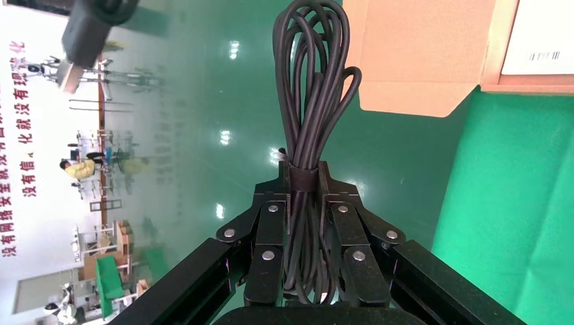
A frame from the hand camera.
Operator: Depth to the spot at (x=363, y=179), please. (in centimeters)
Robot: Approximately 54.2 cm.
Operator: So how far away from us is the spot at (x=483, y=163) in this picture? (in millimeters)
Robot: 393 mm or so.
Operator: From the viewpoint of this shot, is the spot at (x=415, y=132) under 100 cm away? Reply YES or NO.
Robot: YES
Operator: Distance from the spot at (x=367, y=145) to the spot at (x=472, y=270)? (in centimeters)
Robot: Best guess: 24.9 cm.
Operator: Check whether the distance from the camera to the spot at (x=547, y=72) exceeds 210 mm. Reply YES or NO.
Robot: YES
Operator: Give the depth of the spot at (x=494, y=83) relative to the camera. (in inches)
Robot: The camera is 14.2 in from the spot at (x=494, y=83).
